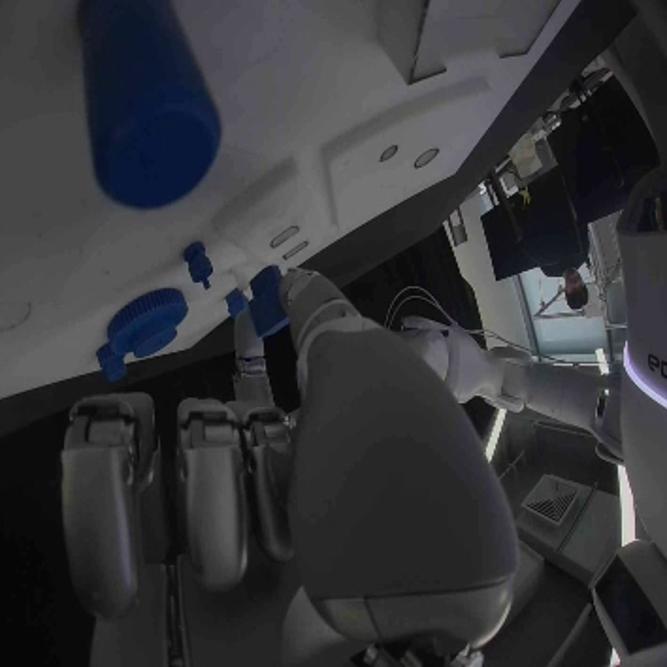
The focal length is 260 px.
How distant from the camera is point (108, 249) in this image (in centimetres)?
8.1

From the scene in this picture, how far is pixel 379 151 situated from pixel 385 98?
0.108 feet

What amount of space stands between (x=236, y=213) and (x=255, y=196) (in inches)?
0.48

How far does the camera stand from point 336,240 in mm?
293

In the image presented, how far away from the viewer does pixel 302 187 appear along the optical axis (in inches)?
5.67

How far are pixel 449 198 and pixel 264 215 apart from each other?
37.1cm

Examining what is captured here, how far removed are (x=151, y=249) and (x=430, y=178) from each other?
0.827 feet

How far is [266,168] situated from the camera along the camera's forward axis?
0.375 ft

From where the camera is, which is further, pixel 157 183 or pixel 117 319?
pixel 117 319

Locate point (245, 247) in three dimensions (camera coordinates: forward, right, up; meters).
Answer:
(0.160, -0.057, 0.047)

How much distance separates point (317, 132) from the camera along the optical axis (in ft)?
0.364

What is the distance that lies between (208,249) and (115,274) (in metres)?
0.058

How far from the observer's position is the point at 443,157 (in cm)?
19.9

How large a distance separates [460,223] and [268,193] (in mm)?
3453

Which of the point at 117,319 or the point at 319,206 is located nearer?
the point at 117,319

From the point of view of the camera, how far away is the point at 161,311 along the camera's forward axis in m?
0.144

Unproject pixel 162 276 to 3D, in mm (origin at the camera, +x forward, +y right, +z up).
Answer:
(134, -104, 32)

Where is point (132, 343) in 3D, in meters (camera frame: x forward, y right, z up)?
(0.143, -0.140, -0.002)

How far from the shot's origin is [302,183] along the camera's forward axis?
0.140m

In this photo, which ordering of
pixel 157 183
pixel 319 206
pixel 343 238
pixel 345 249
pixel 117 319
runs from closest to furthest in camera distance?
pixel 157 183
pixel 117 319
pixel 319 206
pixel 343 238
pixel 345 249

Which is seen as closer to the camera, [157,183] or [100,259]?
[157,183]

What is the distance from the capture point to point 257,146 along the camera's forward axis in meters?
0.097

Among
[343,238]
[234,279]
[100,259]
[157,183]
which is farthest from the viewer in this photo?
[343,238]
